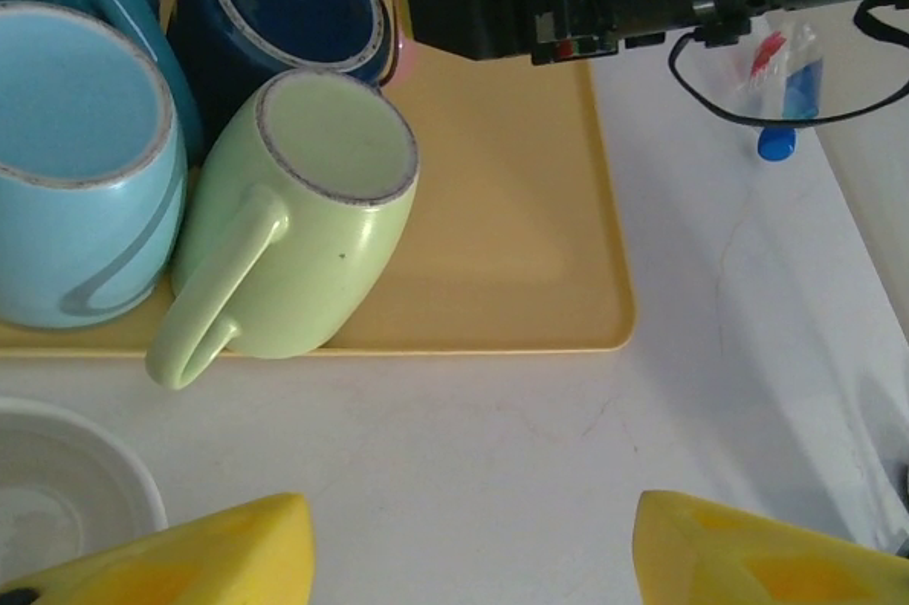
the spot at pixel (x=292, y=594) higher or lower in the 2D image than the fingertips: lower
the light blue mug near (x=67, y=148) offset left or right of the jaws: left by 4 in
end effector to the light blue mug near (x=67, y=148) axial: 4 in
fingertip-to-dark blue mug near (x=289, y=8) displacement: left by 3 in; up by 3 in; forward by 8 in
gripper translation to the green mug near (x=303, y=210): left by 2 in; up by 1 in; forward by 4 in
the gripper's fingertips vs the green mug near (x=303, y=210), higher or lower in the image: lower
